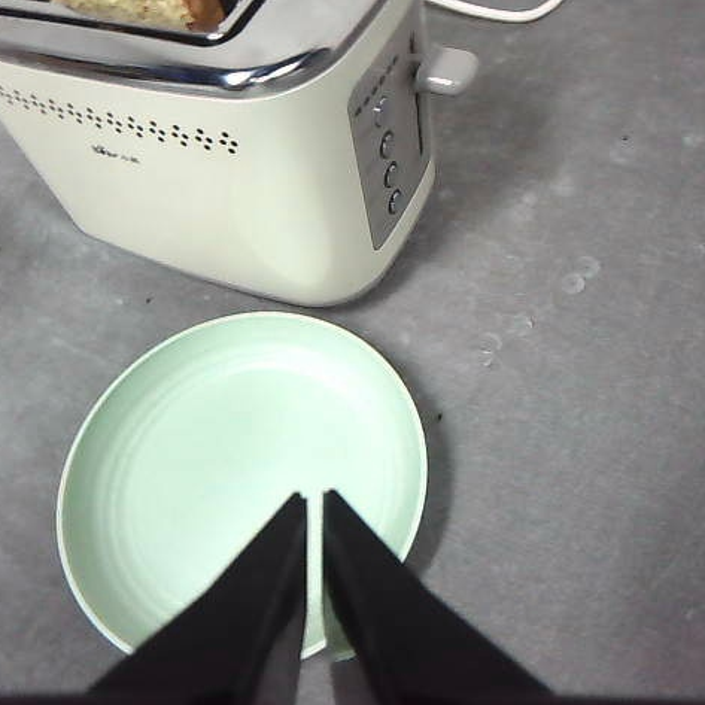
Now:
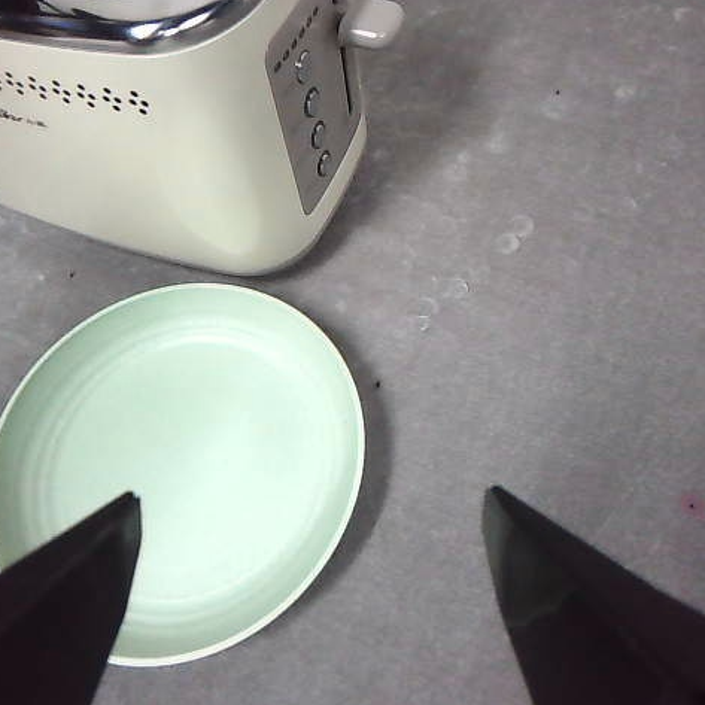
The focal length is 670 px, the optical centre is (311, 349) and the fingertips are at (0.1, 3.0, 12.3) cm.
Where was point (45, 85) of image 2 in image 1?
[142, 125]
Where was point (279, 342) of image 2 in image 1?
[344, 371]
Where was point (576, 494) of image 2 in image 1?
[640, 535]
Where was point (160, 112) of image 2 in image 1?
[247, 152]
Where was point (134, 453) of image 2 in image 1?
[201, 472]
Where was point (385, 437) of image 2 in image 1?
[446, 469]
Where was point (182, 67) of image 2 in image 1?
[271, 111]
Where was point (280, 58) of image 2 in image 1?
[361, 104]
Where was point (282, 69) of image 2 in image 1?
[362, 113]
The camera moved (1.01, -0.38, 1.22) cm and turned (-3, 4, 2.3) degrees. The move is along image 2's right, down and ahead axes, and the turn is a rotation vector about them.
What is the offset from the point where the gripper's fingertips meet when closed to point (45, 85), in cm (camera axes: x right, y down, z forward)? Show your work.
Match in image 1: (142, 125)
Lens distortion: small
Corrected for the turn = (142, 125) rotated by (3, -4, -2.3) degrees = (77, 88)
Parallax in x = 77 - 45 = 32 px
Pixels from centre = 77 - 311 = -234 px
Depth = (focal length * move right - pixels from centre * move ahead) / parallax = (670 * 1.01 - (-234) * 1.22) / 32 = (676.7 - (-285.48)) / 32 = 962.18 / 32 = 30.1 cm
Right of the camera ~ -11.8 cm
Down from the camera ~ -11.8 cm
From the fingertips = (right, down, depth) - fingertips = (-11.8, -11.8, 30.1) - (0.1, 3.0, 12.3) = (-11.9, -14.8, 17.8) cm
Between the fingers? no
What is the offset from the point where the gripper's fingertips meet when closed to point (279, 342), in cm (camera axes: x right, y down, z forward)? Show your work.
Match in image 1: (344, 371)
Lens distortion: small
Corrected for the turn = (344, 371) rotated by (3, -4, -2.3) degrees = (297, 335)
Parallax in x = 297 - 279 = 18 px
Pixels from centre = 297 - 311 = -14 px
Depth = (focal length * move right - pixels from centre * move ahead) / parallax = (670 * 1.01 - (-14) * 1.22) / 18 = (676.7 - (-17.08)) / 18 = 693.78 / 18 = 38.5 cm
Right of the camera = (x - centre x) * depth / focal length = (279 - 311) * 38.5 / 670 = -1.8 cm
Down from the camera = (y - centre y) * depth / focal length = (342 - 349) * 38.5 / 670 = -0.4 cm
From the fingertips = (right, down, depth) - fingertips = (-1.8, -0.4, 38.5) - (0.1, 3.0, 12.3) = (-1.9, -3.4, 26.2) cm
Between the fingers? no
